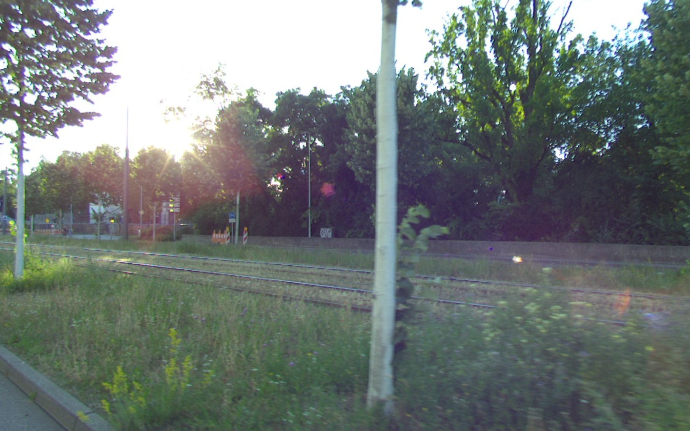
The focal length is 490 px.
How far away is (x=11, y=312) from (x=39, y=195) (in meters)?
54.4

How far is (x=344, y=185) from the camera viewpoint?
117 ft

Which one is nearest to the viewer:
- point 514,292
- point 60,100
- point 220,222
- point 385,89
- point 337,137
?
point 385,89

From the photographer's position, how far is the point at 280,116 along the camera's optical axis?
4034 cm

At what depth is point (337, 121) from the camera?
3458 centimetres

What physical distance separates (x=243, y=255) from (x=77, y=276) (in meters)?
9.41

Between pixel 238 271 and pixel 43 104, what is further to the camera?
pixel 238 271

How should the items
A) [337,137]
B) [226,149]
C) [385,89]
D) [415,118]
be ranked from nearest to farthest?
[385,89] → [415,118] → [226,149] → [337,137]

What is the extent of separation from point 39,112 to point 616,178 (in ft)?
77.1

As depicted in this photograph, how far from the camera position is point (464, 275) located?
40.8 feet

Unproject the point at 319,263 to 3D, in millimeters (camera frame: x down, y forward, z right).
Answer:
(1561, 16513, -835)

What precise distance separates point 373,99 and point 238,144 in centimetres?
2209

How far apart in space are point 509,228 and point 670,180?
26.5 ft

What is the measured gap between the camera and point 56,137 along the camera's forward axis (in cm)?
1041

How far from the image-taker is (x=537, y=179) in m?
28.0

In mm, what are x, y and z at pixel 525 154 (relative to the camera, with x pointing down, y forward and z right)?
(-3299, 26375, 10088)

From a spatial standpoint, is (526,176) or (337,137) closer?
(526,176)

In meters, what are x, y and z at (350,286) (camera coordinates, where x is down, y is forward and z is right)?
(1.48, 10.52, 0.13)

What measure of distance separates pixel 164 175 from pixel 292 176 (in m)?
11.4

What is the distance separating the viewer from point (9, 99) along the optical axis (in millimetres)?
9609

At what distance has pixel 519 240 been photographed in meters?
26.5

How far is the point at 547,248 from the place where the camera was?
949 inches

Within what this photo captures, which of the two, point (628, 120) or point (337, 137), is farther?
point (337, 137)
